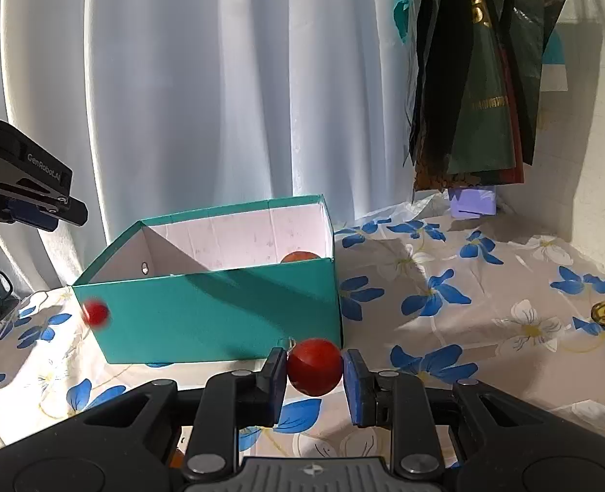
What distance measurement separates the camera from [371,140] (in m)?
0.628

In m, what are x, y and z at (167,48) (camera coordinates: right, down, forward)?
(-0.215, -0.317, 0.490)

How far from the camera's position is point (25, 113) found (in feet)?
1.421

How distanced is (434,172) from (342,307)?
0.786 feet

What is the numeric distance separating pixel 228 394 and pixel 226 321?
0.900 feet

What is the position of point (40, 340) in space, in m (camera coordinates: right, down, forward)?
(-0.403, 0.135, 0.434)

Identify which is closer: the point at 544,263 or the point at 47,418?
the point at 47,418

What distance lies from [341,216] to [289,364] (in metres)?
0.572

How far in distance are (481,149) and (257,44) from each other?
38.2cm

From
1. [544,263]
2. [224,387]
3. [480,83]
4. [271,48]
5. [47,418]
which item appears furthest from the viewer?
[271,48]

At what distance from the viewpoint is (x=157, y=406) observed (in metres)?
0.073

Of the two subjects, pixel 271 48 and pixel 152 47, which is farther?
pixel 271 48

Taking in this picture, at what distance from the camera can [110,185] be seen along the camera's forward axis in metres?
0.531

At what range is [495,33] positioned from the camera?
331 mm

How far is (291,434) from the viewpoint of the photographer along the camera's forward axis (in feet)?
0.899

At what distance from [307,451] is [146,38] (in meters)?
0.594

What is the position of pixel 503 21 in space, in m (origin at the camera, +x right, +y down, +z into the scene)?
(0.245, -0.285, 0.336)

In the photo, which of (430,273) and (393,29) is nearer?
(430,273)

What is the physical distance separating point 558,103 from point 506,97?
0.213m

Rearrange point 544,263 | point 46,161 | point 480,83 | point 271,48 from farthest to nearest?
point 271,48, point 544,263, point 480,83, point 46,161

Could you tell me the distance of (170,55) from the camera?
497 millimetres

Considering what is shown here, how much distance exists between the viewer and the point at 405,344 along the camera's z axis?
1.172 feet

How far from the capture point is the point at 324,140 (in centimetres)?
61.1
